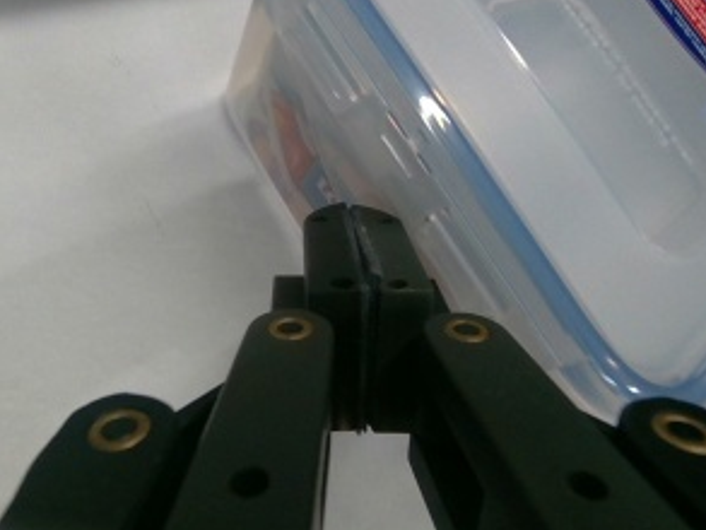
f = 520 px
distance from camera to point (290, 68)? Roughly 10.2cm from the viewpoint.
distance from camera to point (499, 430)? Roughly 6.0cm from the viewpoint.
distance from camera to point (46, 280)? Roughly 11.3cm from the viewpoint.
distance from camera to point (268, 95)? Roughly 11.7cm from the viewpoint.
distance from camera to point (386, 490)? Roughly 13.1cm from the viewpoint.
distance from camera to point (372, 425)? Roughly 8.8cm from the viewpoint.
